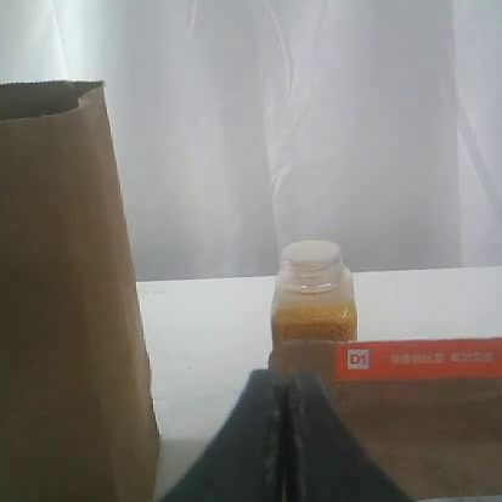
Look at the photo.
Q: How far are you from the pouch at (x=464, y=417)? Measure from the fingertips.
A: About 0.133m
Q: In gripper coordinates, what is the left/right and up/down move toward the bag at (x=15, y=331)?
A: Left: 0.106m; down: 0.042m
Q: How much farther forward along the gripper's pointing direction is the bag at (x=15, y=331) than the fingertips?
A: About 0.118m
